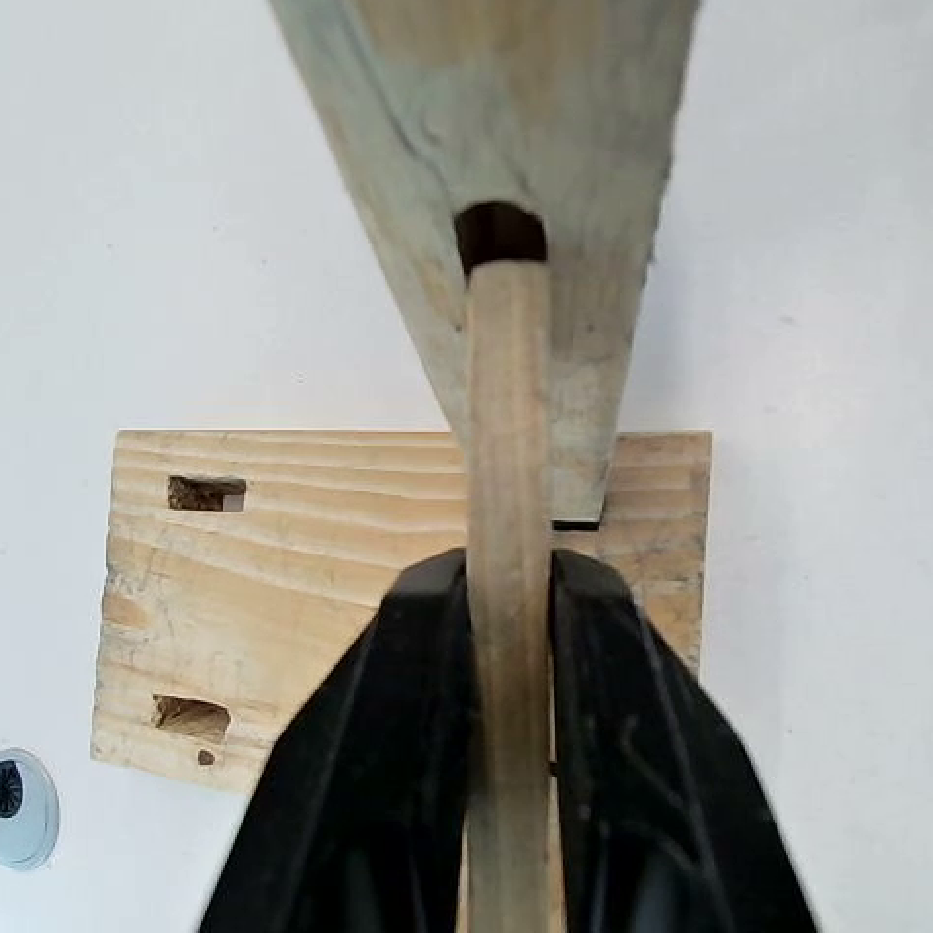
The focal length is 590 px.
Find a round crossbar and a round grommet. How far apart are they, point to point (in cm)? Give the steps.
Round crossbar: at (511, 423), depth ≈ 7.5 cm
Round grommet: at (14, 806), depth ≈ 25.9 cm
Offset in the image plane ≈ 25.6 cm
Depth offset = 25.9 − 7.5 = 18.4 cm
Total distance = √(offset in the image plane² + depth offset²) = √(25.6² + 18.4²) = 31.5 cm
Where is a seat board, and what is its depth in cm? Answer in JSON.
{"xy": [323, 583], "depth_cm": 16.2}
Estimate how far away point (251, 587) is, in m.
0.17
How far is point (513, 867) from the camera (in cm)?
8.3
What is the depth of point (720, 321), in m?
0.18
